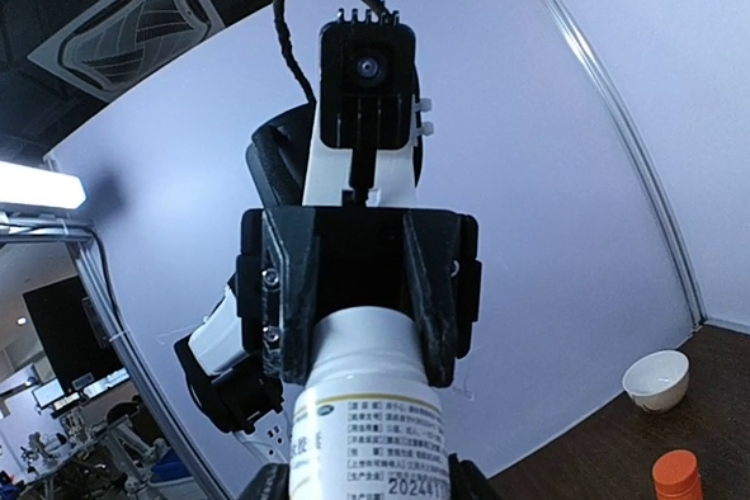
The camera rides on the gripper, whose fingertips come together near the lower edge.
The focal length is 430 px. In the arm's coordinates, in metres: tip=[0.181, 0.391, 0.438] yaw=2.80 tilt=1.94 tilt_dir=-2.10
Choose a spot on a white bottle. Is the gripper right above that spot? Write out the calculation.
White bottle: at (369, 473)
Going straight down, the gripper lands at: (366, 481)
Offset right in the picture ~ 0.007 m
Offset up in the picture ~ -0.024 m
Picture right, in the arm's axes = (cos(yaw), sin(yaw)) = (cos(2.80), sin(2.80)) = (-0.942, 0.335)
Picture up, in the arm's axes = (-sin(yaw), cos(yaw)) = (-0.335, -0.942)
Move = offset right * picture right + offset up * picture up = 0.007 * (-0.942, 0.335) + (-0.024) * (-0.335, -0.942) = (0.001, 0.025) m
Target = tip + move = (0.181, 0.391) + (0.001, 0.025) = (0.182, 0.416) m
Length of the move = sqrt(0.001**2 + 0.025**2) = 0.025 m
Lined up (within 0.02 m)? 0.025 >= 0.02, so no
